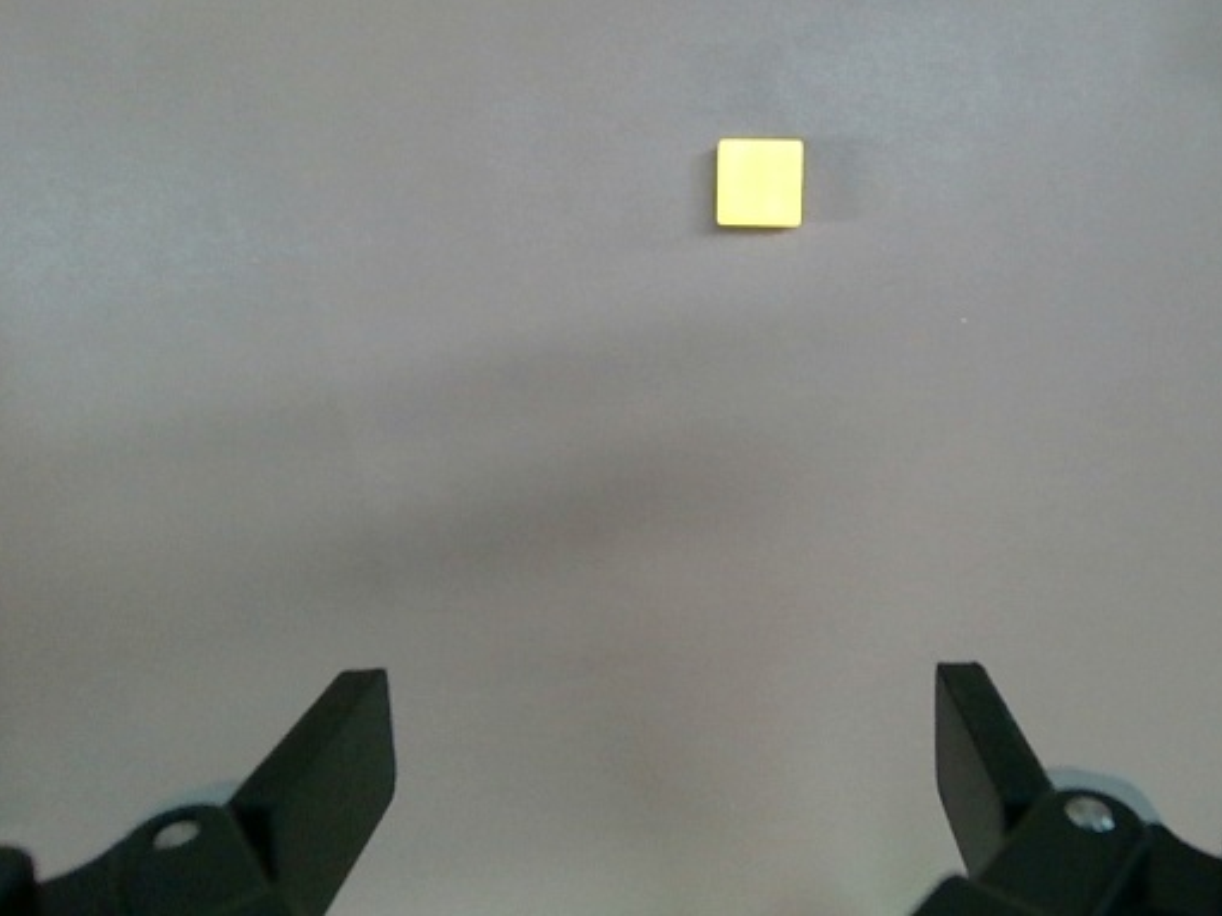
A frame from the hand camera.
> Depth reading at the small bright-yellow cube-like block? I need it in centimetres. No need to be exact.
55
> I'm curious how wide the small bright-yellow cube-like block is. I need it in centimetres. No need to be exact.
5
